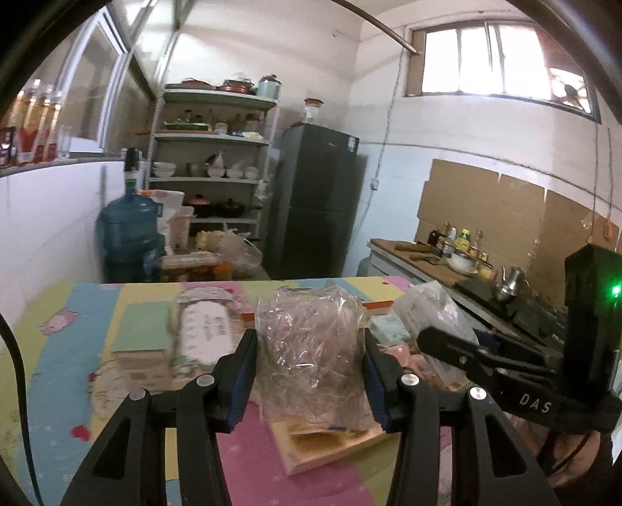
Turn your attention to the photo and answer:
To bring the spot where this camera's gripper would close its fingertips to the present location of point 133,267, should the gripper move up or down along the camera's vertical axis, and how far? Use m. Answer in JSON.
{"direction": "up", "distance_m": 0.054}

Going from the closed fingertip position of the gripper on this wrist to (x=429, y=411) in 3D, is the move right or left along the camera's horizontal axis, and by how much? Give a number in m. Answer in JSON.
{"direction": "right", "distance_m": 0.038}

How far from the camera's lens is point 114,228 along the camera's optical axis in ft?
2.296

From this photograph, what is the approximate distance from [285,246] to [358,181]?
98.1 cm

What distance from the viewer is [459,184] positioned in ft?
4.239

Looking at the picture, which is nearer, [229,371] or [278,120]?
[229,371]

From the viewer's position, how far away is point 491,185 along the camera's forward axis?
3.550 ft

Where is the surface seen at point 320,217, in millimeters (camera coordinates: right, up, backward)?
(104, 479, -2085)

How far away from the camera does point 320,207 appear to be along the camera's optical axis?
6.684 ft

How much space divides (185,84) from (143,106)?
44.3 cm

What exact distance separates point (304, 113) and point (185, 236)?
1.621 meters

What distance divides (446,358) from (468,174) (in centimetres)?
161.3

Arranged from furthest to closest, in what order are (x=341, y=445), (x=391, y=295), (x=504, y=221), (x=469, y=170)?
(x=469, y=170) → (x=504, y=221) → (x=391, y=295) → (x=341, y=445)

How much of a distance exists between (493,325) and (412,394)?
947mm

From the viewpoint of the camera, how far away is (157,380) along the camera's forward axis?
0.198 meters

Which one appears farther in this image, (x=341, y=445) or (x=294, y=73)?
(x=294, y=73)

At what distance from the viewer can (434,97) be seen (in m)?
1.320

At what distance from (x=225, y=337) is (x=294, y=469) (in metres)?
0.153

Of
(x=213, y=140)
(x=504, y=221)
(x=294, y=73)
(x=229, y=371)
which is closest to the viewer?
(x=229, y=371)

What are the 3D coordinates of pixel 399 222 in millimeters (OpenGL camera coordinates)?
(740, 399, -1825)

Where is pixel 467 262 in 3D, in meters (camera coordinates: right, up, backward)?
(0.818, 0.048, -1.034)

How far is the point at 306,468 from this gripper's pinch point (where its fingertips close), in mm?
143

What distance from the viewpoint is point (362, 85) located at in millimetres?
1983

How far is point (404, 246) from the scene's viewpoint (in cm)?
130.7

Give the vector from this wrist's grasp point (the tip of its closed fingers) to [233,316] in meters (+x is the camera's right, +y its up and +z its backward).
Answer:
(-0.095, -0.021, -0.155)

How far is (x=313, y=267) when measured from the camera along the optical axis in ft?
7.479

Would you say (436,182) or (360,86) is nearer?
(436,182)
